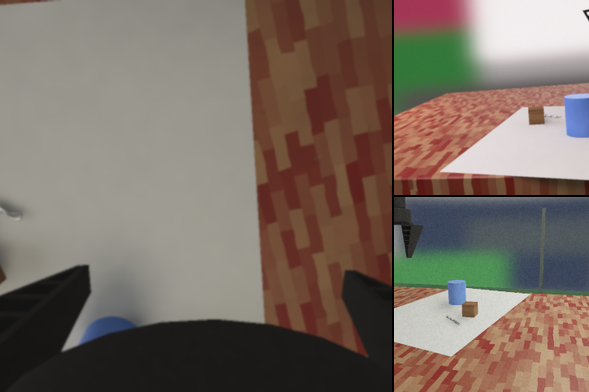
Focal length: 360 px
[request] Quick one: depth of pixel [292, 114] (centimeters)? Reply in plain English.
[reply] From where the picture was taken, pixel [292, 114] is about 24.7cm away.
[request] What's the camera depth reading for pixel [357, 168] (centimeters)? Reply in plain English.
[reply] Measured from the camera, pixel [357, 168] is 25.5cm away.
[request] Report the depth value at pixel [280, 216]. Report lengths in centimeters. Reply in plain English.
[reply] In camera coordinates, pixel [280, 216] has a depth of 26.5cm.
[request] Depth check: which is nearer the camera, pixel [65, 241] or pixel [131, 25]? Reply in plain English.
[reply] Between pixel [65, 241] and pixel [131, 25], the lens is nearest to pixel [131, 25].
